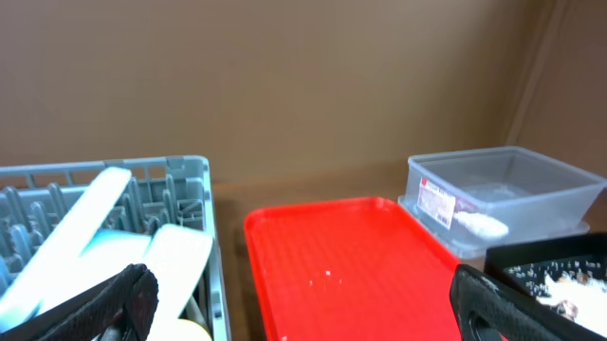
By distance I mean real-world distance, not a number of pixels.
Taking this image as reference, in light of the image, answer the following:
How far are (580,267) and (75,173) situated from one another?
0.81 meters

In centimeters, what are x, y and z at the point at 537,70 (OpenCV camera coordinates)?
(62.8, -27.1, 81.7)

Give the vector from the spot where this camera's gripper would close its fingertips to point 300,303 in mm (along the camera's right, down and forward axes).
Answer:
(-3, 133, 291)

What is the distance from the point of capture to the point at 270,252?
1.542ft

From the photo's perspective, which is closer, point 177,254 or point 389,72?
point 177,254

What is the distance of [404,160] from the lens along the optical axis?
824 millimetres

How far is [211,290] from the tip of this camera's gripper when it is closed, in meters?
0.21

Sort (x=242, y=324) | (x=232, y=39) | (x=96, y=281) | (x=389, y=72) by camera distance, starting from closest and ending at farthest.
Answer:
(x=96, y=281) < (x=242, y=324) < (x=232, y=39) < (x=389, y=72)

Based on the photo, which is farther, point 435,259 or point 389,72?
point 389,72

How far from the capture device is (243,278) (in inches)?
16.58

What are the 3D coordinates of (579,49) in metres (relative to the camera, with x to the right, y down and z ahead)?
(0.651, -0.288, 0.721)

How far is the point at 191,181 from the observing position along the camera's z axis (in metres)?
0.54

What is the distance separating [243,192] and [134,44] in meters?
0.32

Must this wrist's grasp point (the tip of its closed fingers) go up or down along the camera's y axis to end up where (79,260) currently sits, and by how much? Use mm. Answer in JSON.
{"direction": "down", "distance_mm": 39}

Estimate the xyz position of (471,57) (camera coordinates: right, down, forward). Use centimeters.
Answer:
(41.5, -28.2, 75.3)

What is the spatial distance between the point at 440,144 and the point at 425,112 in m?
0.12

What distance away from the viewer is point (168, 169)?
523mm

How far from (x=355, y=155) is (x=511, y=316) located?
0.70m

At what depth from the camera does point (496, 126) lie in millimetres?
892

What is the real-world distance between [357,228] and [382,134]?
0.31 metres

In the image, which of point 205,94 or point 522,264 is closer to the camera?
point 522,264

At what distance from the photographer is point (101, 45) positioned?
49.0 centimetres

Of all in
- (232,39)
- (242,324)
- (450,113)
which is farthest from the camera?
(450,113)

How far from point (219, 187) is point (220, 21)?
31.7 centimetres

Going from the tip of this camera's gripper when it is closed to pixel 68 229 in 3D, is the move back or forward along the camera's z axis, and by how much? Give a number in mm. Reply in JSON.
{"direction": "forward", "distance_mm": 162}

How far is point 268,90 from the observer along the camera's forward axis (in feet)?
2.02

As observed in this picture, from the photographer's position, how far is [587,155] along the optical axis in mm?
738
